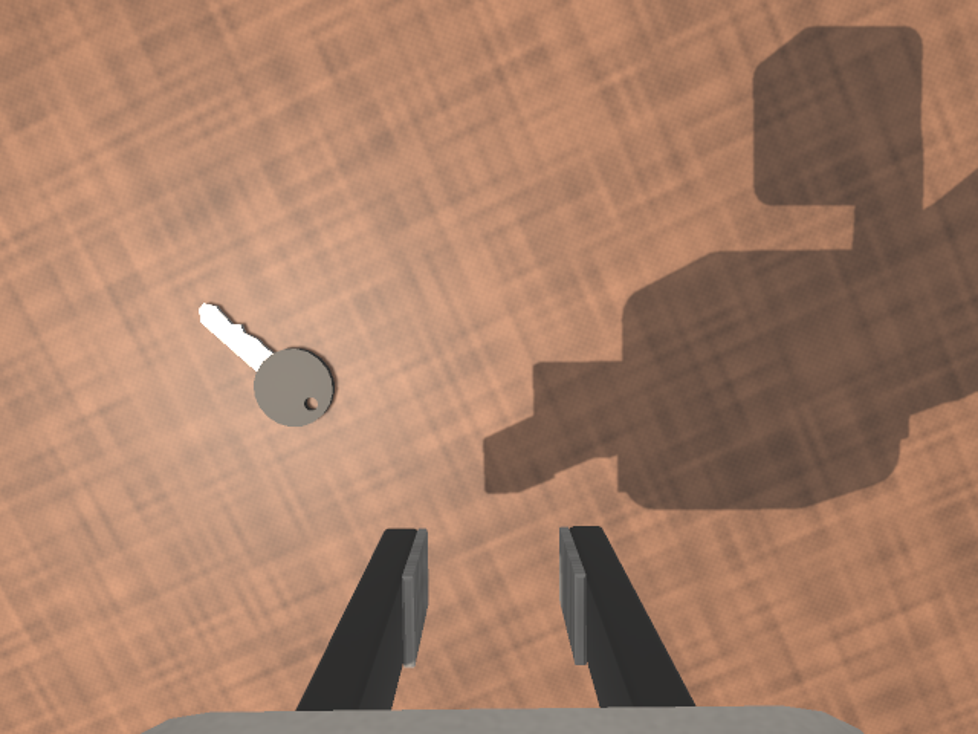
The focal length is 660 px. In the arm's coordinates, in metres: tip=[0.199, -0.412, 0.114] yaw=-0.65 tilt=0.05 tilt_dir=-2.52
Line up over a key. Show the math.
Key: pixel (277, 372)
Where the gripper would land: (495, 486)
Gap right in the image ≈ -0.063 m
Gap up in the image ≈ 0.035 m
Image right, in the arm's axes = (cos(yaw), sin(yaw)) = (cos(-0.65), sin(-0.65)) = (0.796, -0.605)
Image up, in the arm's axes = (-sin(yaw), cos(yaw)) = (0.605, 0.796)
Move = gap right × image right + gap up × image up = -0.063 × (0.796, -0.605) + 0.035 × (0.605, 0.796) = (-0.029, 0.066) m
Goal = tip + move = (0.199, -0.412) + (-0.029, 0.066) = (0.170, -0.346) m
Distance to move = √((-0.029)² + 0.066²) = 0.072 m
Lined up before moving (within 0.02 m)? 0.072 ≥ 0.02, so no
